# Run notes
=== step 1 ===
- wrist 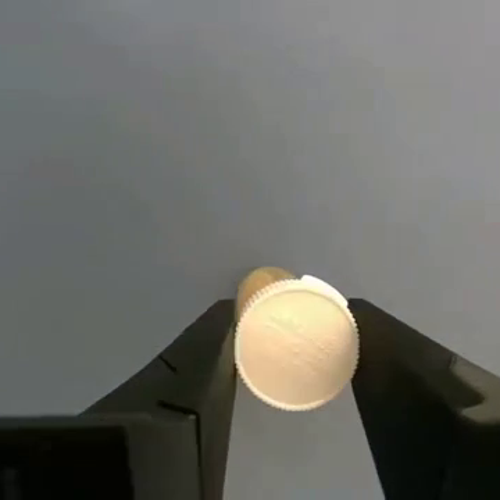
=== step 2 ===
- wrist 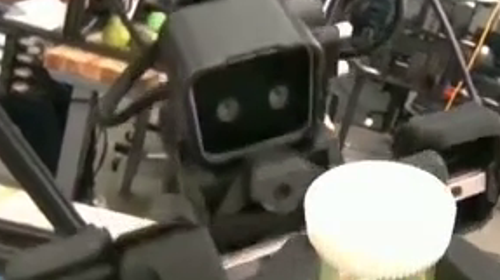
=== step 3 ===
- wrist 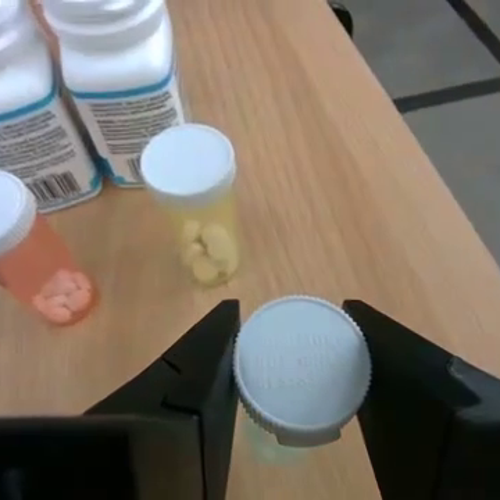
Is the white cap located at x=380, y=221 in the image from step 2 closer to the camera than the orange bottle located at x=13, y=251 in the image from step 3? Yes.
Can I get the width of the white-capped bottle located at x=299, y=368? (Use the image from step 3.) Roughly 0.026 meters.
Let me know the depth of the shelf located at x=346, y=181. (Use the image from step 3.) Roughly 0.195 meters.
